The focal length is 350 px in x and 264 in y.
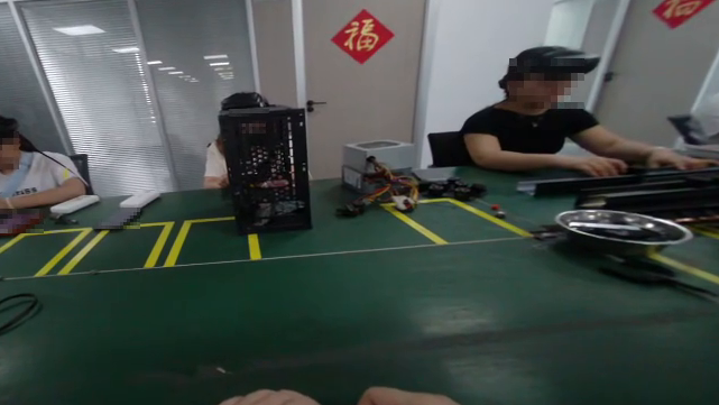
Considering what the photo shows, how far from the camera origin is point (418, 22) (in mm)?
2773

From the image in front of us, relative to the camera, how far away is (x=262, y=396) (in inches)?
11.52

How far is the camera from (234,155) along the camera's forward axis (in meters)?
0.669

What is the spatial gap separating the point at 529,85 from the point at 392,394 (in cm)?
149.3

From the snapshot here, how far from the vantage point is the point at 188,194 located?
3.667 feet

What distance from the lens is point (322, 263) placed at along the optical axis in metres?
0.661

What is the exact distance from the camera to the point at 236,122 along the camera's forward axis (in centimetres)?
64.0

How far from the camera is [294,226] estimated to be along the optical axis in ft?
2.608

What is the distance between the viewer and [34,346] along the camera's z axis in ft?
1.213

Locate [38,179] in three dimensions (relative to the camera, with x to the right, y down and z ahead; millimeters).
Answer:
(-1234, -122, 1057)

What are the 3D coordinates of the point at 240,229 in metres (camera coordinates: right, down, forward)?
(-0.264, 0.083, 0.760)

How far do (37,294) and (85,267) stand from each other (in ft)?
0.386

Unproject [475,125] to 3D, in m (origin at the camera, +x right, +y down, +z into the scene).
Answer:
(0.407, -0.386, 1.511)

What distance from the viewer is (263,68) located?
8.186ft
